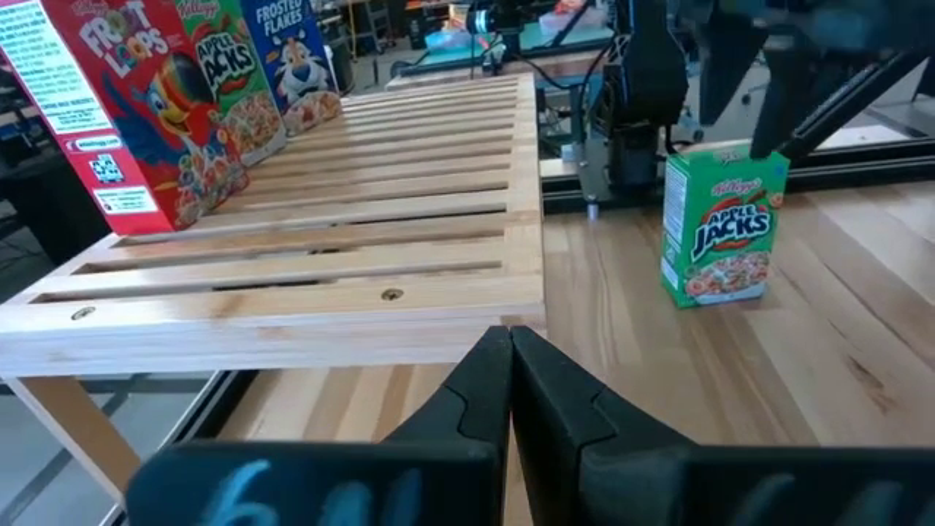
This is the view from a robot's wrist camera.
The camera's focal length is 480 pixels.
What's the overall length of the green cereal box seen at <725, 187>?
About 13.0 cm.
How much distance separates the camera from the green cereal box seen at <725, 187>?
About 34.5 cm.
